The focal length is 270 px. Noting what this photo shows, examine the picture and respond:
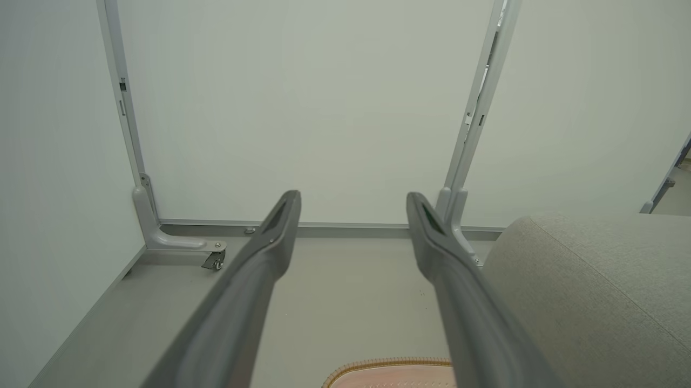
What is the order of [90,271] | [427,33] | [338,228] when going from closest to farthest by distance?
[90,271] < [427,33] < [338,228]

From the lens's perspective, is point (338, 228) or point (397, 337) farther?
point (338, 228)

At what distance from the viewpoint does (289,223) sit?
0.09m

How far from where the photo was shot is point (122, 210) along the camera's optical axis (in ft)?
1.99

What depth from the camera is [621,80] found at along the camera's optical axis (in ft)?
2.69

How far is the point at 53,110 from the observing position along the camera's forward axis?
41.1 cm

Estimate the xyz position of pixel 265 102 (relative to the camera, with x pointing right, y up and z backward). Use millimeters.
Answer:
(-217, 230, -718)

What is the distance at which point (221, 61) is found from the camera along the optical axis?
66.0 centimetres

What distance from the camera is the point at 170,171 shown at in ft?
2.50

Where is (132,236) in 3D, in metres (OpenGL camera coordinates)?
(-0.536, -0.129, -0.648)

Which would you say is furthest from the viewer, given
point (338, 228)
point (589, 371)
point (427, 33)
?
point (338, 228)

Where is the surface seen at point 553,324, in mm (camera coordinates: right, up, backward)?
(377, -252, -459)

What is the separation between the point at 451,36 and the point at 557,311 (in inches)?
27.38

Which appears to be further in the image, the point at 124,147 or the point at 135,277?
the point at 135,277

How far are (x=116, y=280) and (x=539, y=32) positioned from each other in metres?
1.29

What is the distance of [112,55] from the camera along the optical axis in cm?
53.3

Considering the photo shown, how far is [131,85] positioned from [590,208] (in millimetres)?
1626

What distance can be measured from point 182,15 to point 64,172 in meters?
0.43

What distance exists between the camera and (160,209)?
80.6 centimetres

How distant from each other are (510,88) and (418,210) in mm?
904

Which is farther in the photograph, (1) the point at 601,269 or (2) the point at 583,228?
(2) the point at 583,228

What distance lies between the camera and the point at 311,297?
723 mm

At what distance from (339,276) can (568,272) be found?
556 mm
